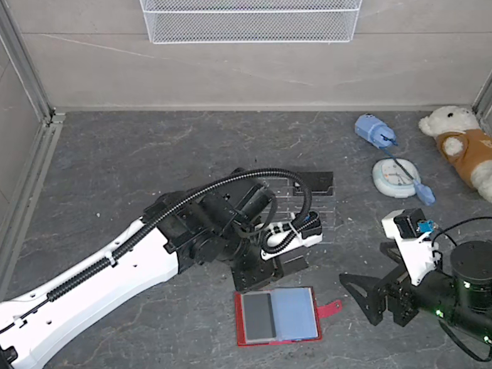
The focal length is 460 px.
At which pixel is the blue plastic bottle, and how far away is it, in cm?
(371, 127), 111.5 cm
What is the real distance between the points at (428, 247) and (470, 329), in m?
0.10
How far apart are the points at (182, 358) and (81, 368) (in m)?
0.18
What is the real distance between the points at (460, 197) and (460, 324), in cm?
57.2
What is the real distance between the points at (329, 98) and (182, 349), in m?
0.74
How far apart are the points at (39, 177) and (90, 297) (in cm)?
76.1
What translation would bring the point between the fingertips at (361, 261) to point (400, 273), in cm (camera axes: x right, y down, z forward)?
2.6, -0.6, -9.1
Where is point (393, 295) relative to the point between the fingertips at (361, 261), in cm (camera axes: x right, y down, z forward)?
1.5, 1.9, -10.1
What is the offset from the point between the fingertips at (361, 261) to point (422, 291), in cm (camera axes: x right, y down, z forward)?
5.1, 1.4, -10.2
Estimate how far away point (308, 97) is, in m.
1.25
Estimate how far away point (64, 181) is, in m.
1.09
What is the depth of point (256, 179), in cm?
55.6
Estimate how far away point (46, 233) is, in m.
0.99
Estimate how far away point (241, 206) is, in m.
0.56
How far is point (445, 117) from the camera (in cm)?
112.4
